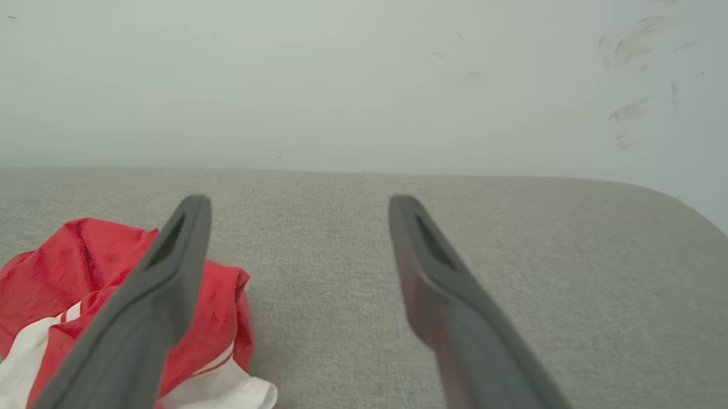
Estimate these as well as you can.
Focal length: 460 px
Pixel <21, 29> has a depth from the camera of 0.56m.
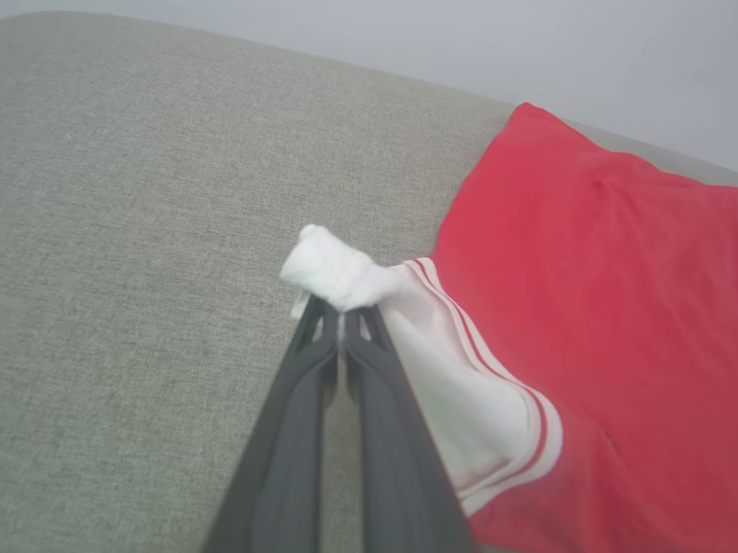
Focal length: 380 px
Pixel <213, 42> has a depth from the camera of 0.37m.
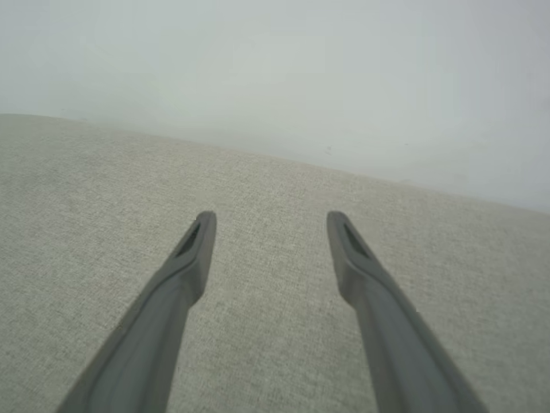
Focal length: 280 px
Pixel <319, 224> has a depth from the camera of 0.23m.
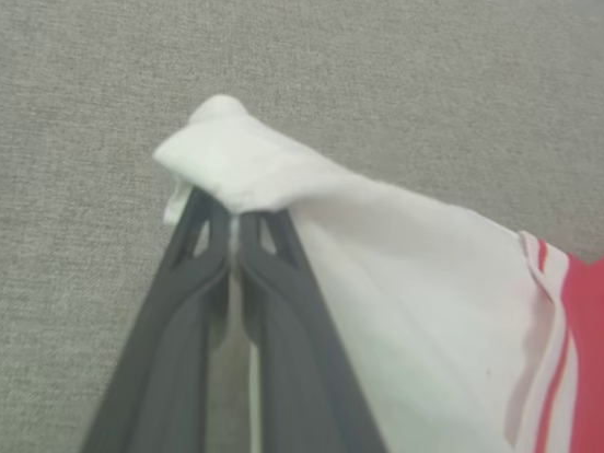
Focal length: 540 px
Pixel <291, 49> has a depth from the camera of 0.24m.
